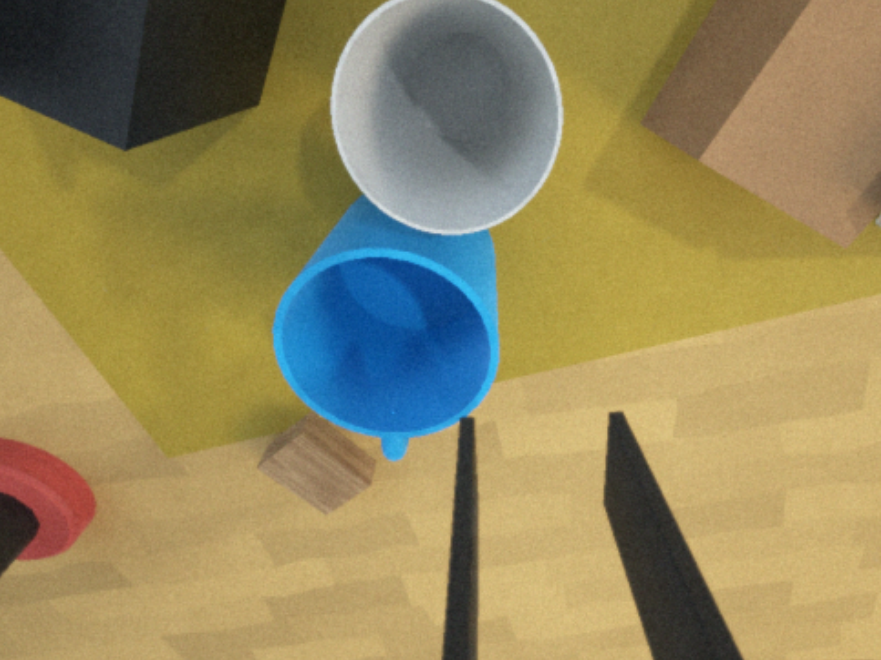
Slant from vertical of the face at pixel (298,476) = 90 deg
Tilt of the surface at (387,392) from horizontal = 90 deg
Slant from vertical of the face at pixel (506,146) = 7 deg
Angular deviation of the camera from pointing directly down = 30 deg
